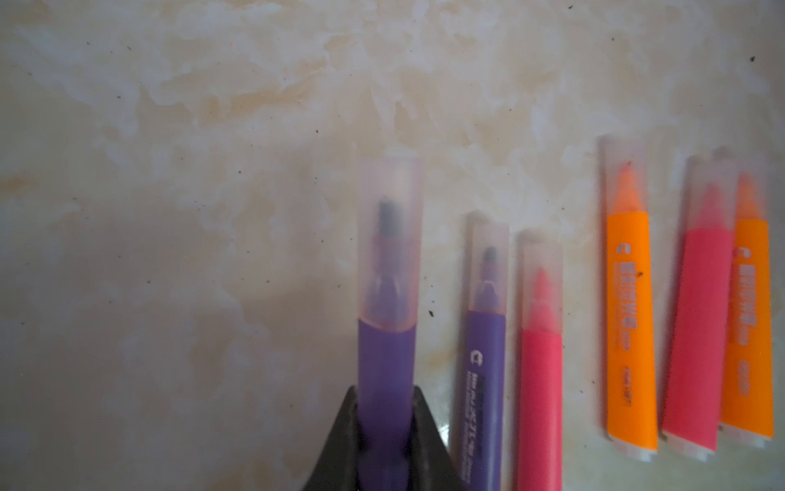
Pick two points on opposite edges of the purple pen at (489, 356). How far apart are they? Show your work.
True span ≈ 1.5 cm
Edge pixels: (464, 356), (504, 357)
Span in the image = sqrt((504 - 464)^2 + (357 - 356)^2) = 40 px
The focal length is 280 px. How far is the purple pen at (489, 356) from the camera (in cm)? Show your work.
Depth = focal length * true span / span in the image = 280 * 1.5 / 40 = 10.5 cm
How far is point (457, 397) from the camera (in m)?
0.117
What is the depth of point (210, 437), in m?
0.101
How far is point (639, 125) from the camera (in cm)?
15.1
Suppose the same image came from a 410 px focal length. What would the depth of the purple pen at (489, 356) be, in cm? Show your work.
Depth = focal length * true span / span in the image = 410 * 1.5 / 40 = 15.4 cm
